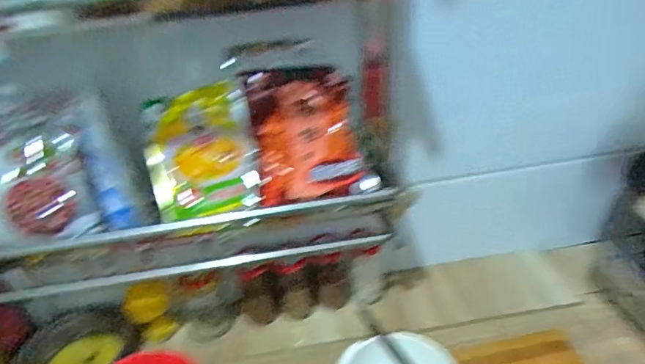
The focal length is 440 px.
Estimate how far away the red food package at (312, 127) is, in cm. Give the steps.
Endpoints: (304, 67), (322, 198)
Actual size ≈ 16.8 cm
Apparent size = √((322 − 304)² + (198 − 67)²) = 132 px
Distance = focal length × actual size ÷ apparent size = 440 × 16.8 ÷ 132 = 56.0 cm
